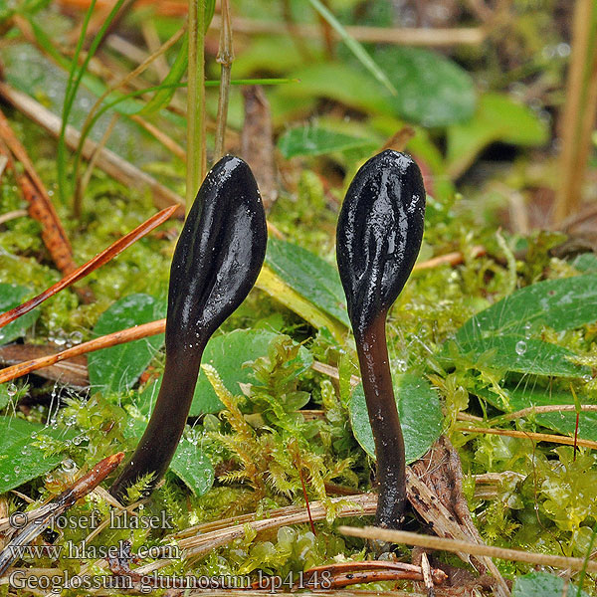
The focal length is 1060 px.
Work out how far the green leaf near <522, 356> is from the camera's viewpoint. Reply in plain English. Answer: Maybe 0.149m.
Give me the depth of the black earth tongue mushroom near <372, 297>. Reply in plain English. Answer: 0.123m.
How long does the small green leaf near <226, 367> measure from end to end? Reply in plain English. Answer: 0.025m, roughly.
